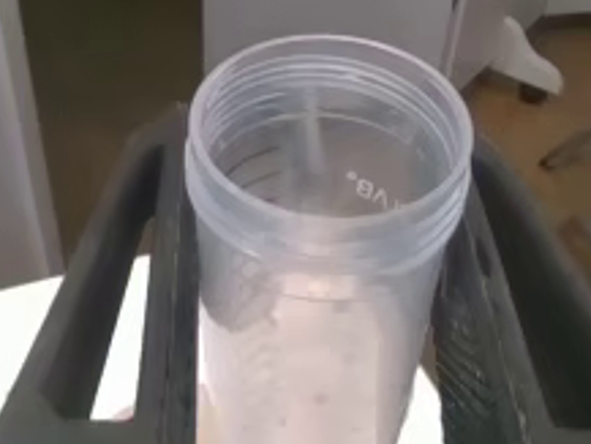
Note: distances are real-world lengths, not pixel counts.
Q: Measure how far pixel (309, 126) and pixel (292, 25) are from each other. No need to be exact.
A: About 1.27 metres.
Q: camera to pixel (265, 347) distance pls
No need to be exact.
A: Maybe 0.12 metres.
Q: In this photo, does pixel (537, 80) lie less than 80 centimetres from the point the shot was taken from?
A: Nope.
